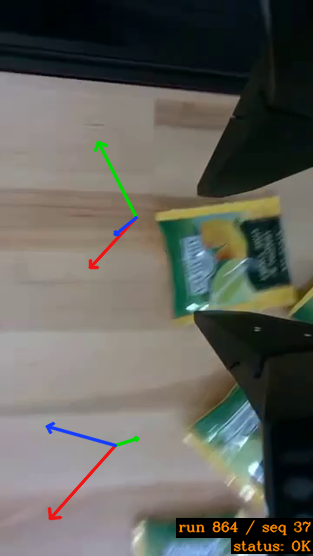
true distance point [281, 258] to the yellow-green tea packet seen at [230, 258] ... 3.6 centimetres
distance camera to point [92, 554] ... 16.1 centimetres
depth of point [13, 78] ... 16.0 centimetres
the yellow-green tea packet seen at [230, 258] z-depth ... 17.5 centimetres
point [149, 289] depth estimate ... 17.0 centimetres
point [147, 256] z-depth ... 17.0 centimetres
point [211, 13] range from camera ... 17.9 centimetres
